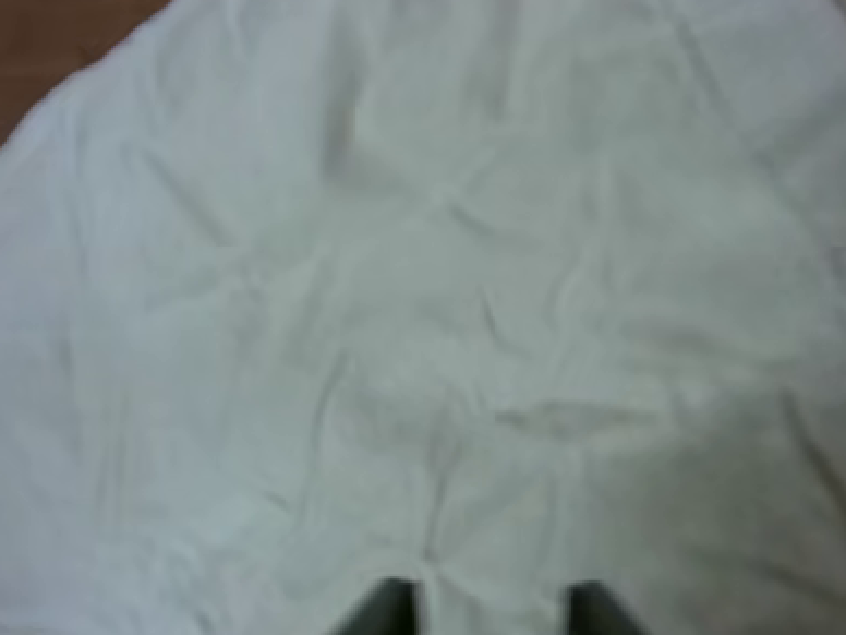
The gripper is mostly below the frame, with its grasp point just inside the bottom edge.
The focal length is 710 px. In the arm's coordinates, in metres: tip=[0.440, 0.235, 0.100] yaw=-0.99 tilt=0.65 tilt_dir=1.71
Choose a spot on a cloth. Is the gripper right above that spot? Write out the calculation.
Cloth: pixel (482, 282)
Where the gripper would land: (725, 436)
Offset right in the picture ~ -0.078 m
Offset up in the picture ~ 0.036 m
Picture right, in the arm's axes = (cos(yaw), sin(yaw)) = (cos(-0.99), sin(-0.99)) = (0.549, -0.836)
Picture up, in the arm's axes = (-sin(yaw), cos(yaw)) = (0.836, 0.549)
Move = offset right * picture right + offset up * picture up = -0.078 * (0.549, -0.836) + 0.036 * (0.836, 0.549) = (-0.013, 0.085) m
New position = tip + move = (0.440, 0.235) + (-0.013, 0.085) = (0.427, 0.320) m
Distance to move = sqrt((-0.013)**2 + 0.085**2) = 0.086 m
Lined up (within 0.02 m)? 0.086 >= 0.02, so no
